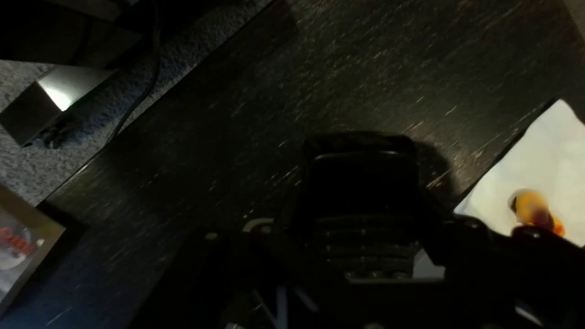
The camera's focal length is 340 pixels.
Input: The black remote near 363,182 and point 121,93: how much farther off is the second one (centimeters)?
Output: approx. 60.5 centimetres
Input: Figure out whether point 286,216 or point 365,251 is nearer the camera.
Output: point 286,216
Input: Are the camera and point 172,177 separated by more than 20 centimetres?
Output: yes
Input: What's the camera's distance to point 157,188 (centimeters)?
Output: approx. 39.3 centimetres
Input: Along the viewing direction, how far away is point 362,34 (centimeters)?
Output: approx. 35.2 centimetres
